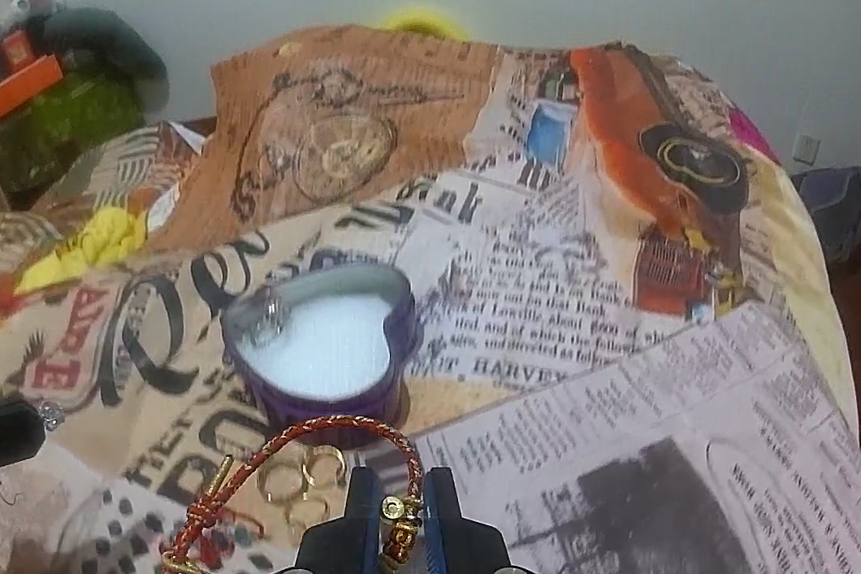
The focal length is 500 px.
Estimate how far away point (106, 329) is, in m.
0.312
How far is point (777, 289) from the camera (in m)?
0.386
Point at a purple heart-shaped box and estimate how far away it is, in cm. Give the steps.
Position in the image: (306, 302)
Edges: (227, 353), (420, 340)
Apparent size = sqrt((420 - 227)^2 + (353 - 340)^2) = 193 px
Real size: about 10.0 cm
Distance = focal length * real size / apparent size = 500 * 10.0 / 193 = 25.9 cm
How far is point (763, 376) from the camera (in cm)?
21.5
